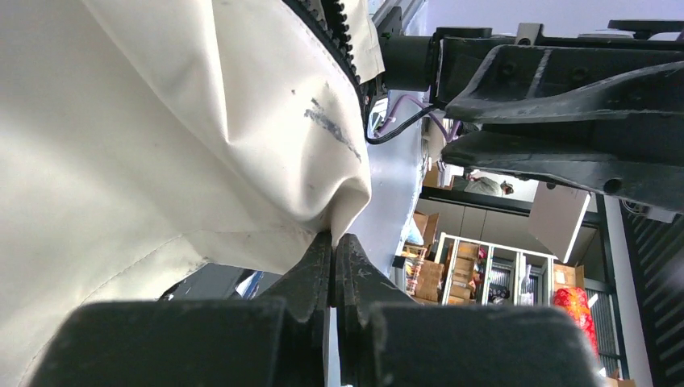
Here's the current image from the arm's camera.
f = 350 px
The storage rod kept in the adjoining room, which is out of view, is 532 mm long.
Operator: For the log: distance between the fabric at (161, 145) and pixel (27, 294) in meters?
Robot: 0.06
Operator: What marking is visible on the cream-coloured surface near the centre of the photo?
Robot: There is a dark, greyish smudge on the cream-coloured surface.
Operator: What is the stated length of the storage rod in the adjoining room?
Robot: The storage rod is stated to be 532 mm long.
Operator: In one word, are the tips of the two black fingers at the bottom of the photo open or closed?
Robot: Closed
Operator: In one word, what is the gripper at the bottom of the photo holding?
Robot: Fabric
